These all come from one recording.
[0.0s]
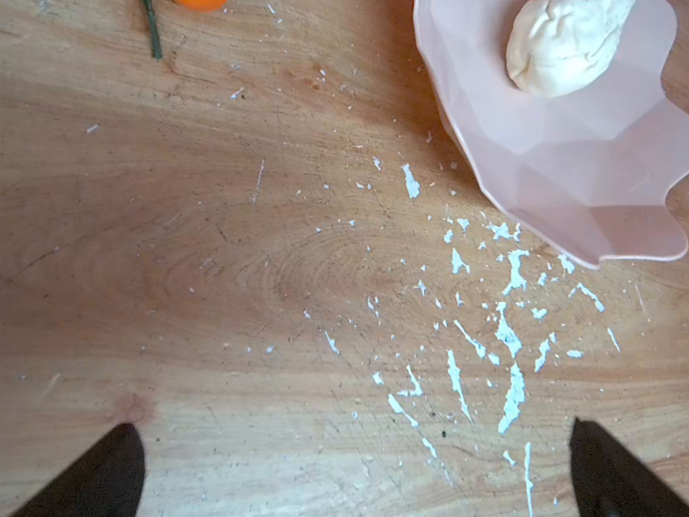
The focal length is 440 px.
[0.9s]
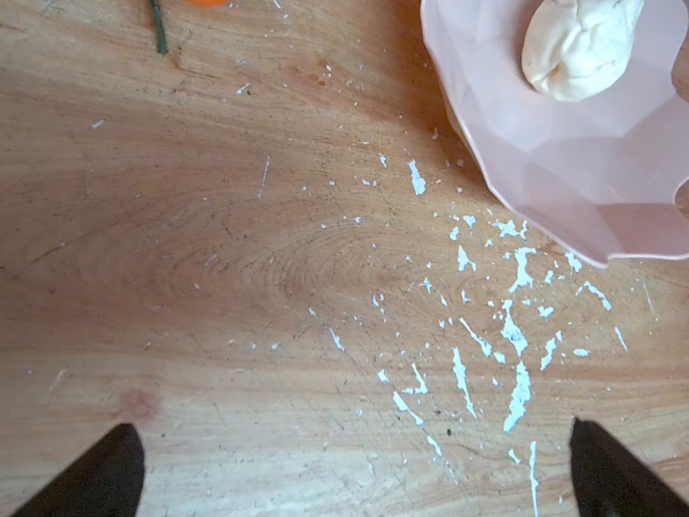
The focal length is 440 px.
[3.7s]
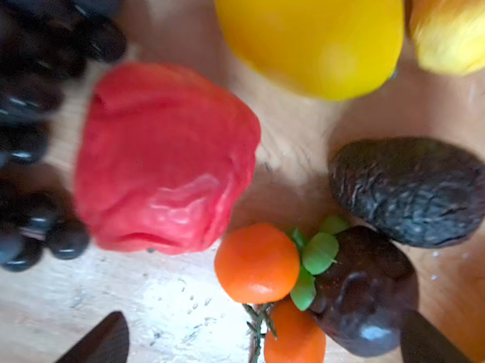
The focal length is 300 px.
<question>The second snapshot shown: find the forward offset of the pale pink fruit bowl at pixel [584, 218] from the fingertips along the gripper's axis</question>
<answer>Looks like 17.7 cm.</answer>
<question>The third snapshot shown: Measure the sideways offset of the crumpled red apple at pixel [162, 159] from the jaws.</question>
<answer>Around 3.2 cm to the left.</answer>
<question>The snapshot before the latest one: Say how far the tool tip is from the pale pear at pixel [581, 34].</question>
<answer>Something like 26.6 cm.</answer>
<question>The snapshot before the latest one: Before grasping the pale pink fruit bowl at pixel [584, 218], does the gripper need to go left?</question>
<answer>No.</answer>
